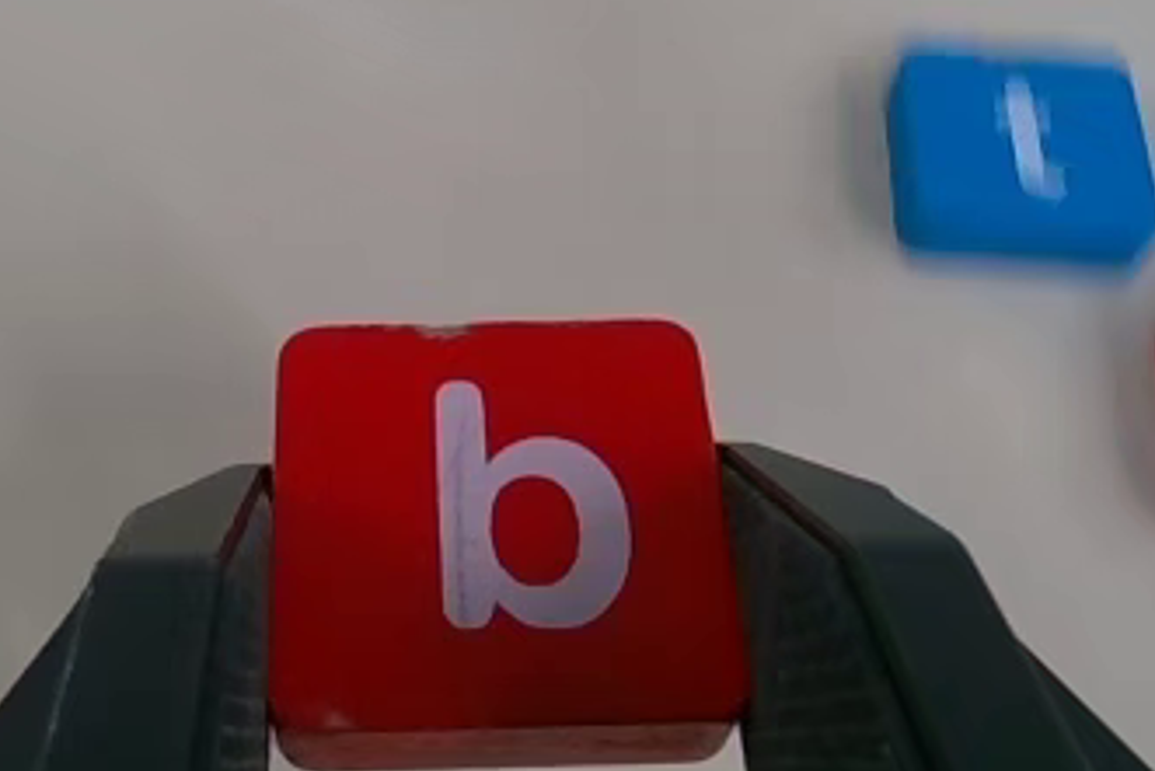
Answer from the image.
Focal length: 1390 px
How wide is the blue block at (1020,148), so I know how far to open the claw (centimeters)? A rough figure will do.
3 cm
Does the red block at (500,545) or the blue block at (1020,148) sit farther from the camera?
the blue block
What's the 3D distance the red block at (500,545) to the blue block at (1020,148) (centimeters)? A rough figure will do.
12 cm
